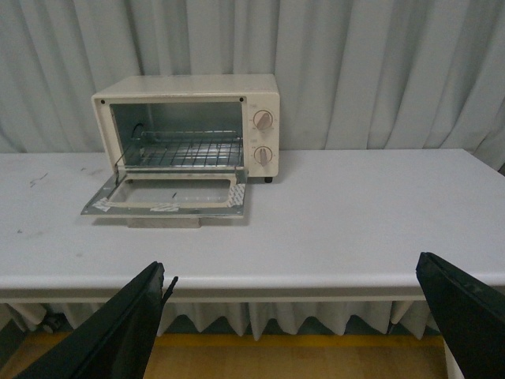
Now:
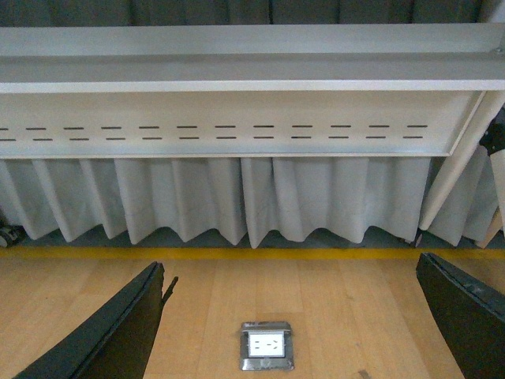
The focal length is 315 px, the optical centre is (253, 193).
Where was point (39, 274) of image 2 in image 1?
hidden
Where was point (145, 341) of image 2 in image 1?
on the gripper
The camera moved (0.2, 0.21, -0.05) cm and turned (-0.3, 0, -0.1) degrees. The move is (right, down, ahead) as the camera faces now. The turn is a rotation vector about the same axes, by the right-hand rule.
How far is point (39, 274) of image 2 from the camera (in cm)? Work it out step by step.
Same point in image 1: hidden, so can't triangulate
Depth ~ 91.7 cm
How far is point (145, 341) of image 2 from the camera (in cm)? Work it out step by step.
Same point in image 1: it moves with the camera, so can't triangulate
Depth ~ 8.5 cm
